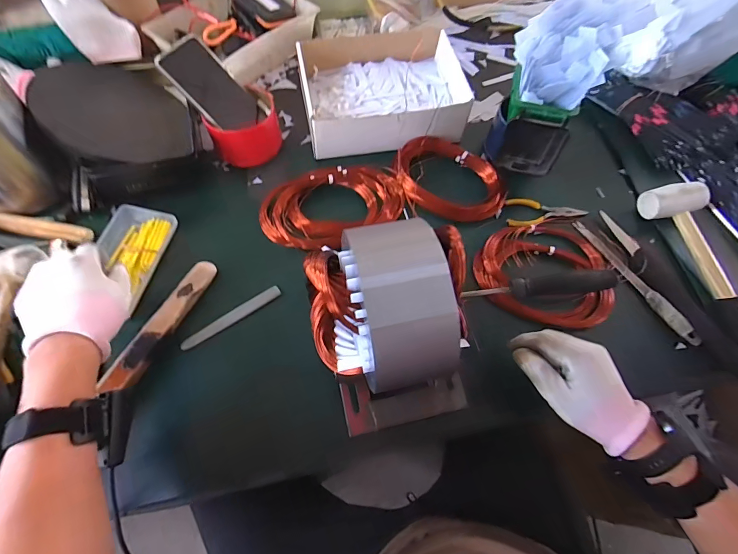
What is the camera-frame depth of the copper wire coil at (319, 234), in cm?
55.0
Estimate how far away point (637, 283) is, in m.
0.521
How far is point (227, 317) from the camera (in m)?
0.487
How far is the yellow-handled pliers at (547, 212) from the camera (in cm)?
56.7
